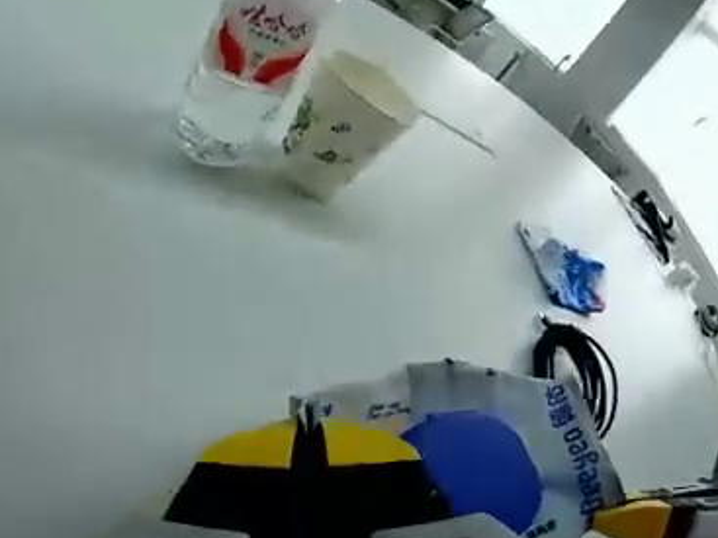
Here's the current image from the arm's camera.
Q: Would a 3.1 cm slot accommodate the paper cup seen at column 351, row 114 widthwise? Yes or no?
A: no
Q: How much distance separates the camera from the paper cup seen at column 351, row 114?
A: 222 mm, roughly.
